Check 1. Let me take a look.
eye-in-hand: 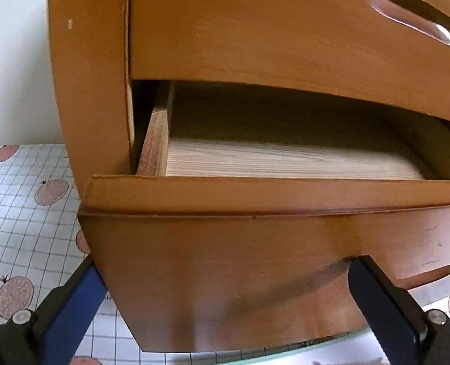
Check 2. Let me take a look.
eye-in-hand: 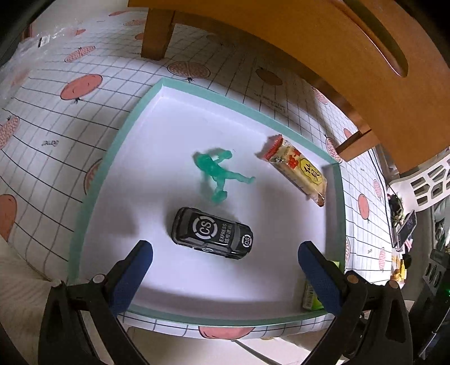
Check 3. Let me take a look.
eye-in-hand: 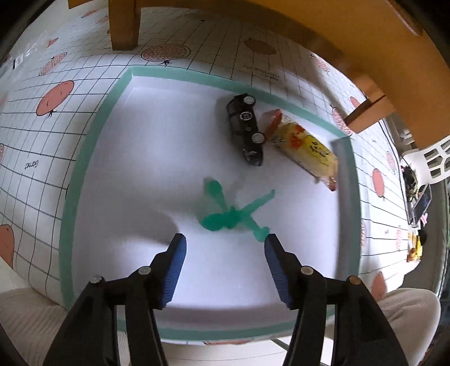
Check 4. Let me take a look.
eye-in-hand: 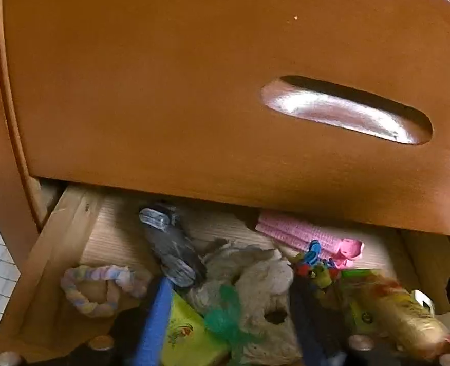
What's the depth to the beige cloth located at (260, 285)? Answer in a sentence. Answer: The depth is 0.238 m.
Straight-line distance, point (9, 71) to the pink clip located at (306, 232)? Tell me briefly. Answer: Estimated: 0.276 m.
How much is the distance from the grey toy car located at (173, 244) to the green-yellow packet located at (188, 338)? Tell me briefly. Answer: Just about 0.076 m.
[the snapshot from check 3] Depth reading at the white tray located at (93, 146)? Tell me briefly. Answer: 0.125 m.
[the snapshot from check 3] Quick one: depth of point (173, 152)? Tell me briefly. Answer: Looks like 0.148 m.
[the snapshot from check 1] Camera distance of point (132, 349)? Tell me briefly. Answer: Estimated at 0.251 m.
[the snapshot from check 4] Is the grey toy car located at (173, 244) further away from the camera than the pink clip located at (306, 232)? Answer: No
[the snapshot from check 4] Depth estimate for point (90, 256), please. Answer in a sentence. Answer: I'd estimate 0.257 m.
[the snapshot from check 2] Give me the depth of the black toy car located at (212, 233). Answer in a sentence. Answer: That's 0.135 m.
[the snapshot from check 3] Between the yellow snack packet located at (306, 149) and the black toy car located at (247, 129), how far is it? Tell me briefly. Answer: Roughly 0.068 m.
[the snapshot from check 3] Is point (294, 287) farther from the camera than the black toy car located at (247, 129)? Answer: No
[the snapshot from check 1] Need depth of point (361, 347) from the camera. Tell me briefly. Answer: Roughly 0.261 m.
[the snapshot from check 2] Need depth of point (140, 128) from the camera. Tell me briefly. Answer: Around 0.159 m.
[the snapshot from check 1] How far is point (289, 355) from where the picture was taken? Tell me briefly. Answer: 0.258 m from the camera.
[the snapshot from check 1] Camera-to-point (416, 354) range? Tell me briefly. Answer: Approximately 0.053 m.
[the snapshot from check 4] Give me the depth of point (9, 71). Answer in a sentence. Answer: It's roughly 0.136 m from the lens.
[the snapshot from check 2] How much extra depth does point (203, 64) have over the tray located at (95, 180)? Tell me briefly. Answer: 0.121 m behind.
